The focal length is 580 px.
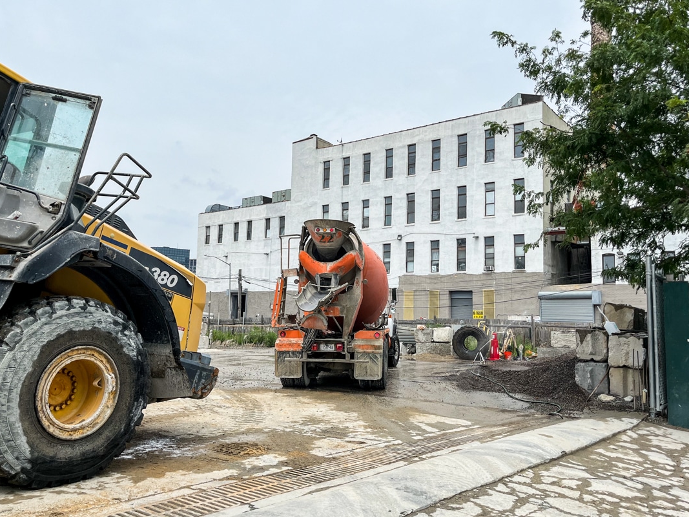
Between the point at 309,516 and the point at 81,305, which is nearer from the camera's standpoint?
the point at 309,516

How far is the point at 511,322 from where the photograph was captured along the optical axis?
25064 millimetres

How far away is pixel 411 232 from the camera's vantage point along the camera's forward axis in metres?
43.2

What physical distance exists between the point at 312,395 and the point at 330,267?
7.95ft

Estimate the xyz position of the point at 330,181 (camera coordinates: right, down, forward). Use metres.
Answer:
(-1.12, -6.38, 47.57)

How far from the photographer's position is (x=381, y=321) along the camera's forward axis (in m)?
13.8

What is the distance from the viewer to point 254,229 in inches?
2090

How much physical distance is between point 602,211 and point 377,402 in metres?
4.87

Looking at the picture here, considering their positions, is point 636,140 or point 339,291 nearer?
point 636,140

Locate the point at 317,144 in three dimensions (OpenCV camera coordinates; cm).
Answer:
(-231, -971, 4905)

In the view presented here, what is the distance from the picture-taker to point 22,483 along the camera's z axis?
3.99m

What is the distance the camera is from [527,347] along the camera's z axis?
22.9 meters

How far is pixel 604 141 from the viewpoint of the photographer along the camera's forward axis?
862 cm

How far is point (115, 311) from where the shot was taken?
4.68 meters

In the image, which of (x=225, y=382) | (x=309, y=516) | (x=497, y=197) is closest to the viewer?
(x=309, y=516)

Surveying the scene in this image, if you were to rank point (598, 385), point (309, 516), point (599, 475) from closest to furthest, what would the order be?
point (309, 516), point (599, 475), point (598, 385)

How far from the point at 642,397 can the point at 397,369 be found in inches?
348

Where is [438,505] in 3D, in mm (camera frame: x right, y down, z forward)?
(671, 1756, 4086)

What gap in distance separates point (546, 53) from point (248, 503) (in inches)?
368

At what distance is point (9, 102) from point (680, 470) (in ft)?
22.3

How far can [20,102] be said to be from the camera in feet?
14.4

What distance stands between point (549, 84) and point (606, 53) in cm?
155

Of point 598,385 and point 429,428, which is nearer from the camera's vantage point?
point 429,428
